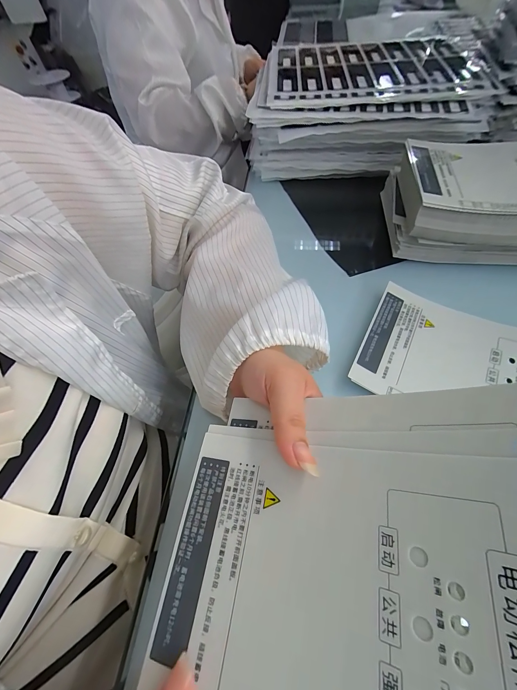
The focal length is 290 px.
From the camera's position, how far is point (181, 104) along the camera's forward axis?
0.543 m

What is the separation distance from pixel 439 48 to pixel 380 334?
461 millimetres

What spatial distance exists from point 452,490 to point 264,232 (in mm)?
283

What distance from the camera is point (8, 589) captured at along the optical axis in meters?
0.174

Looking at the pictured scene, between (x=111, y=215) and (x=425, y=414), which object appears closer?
(x=425, y=414)

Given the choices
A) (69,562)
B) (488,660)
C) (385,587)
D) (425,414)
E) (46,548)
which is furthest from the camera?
(69,562)

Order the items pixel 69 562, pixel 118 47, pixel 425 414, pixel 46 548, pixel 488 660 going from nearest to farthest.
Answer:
pixel 488 660 < pixel 425 414 < pixel 46 548 < pixel 69 562 < pixel 118 47

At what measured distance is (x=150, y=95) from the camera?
530mm

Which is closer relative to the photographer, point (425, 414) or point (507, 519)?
point (507, 519)

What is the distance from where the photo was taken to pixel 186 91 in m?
0.563

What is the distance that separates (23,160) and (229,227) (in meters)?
0.157

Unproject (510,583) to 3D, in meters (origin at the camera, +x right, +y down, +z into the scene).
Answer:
(0.090, 0.085, 0.100)

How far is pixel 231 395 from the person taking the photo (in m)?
0.212

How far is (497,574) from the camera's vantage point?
10.3cm

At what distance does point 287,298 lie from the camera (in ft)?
0.755

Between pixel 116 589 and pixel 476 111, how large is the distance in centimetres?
64.1

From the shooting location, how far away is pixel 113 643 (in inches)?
10.35

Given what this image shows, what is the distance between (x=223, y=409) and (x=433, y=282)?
30.7cm

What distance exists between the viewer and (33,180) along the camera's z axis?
18.5 centimetres

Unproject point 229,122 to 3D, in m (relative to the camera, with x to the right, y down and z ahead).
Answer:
(-0.056, -0.433, 0.569)

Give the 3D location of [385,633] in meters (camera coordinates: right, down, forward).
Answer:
(0.052, 0.117, 0.113)

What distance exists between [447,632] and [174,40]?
2.818ft

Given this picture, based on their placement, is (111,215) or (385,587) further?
(111,215)
